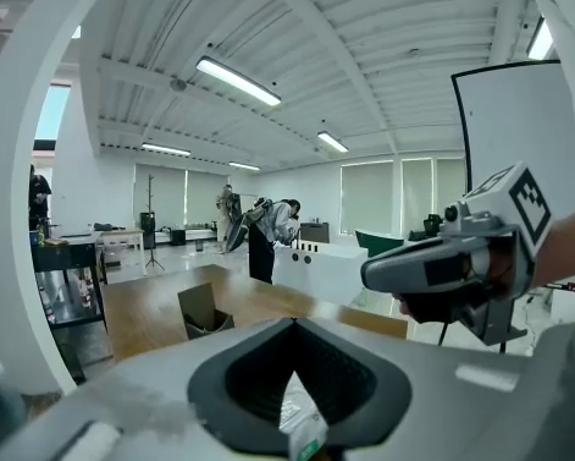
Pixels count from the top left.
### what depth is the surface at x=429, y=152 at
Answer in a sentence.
That's 11.5 feet.

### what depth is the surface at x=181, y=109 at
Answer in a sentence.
That's 8.8 feet.

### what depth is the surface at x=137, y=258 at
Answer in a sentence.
That's 11.1 feet.

